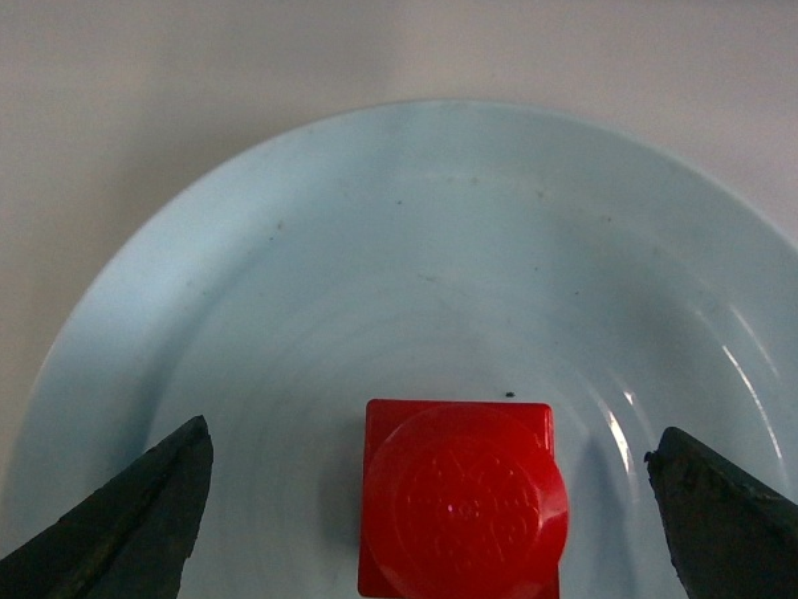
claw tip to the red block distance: 1.1 inches.
